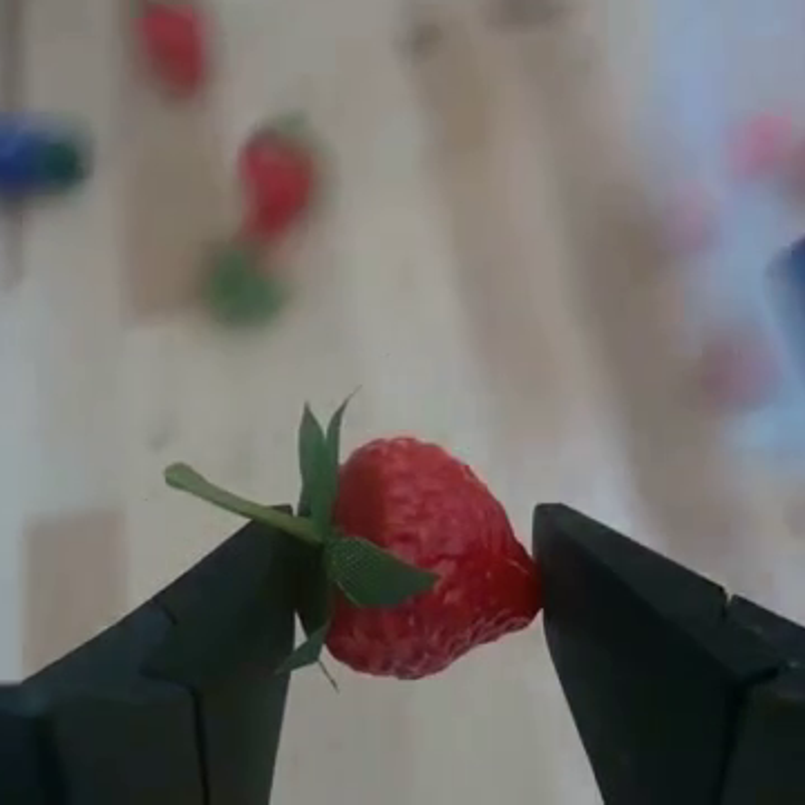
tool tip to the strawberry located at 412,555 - 1.2 centimeters
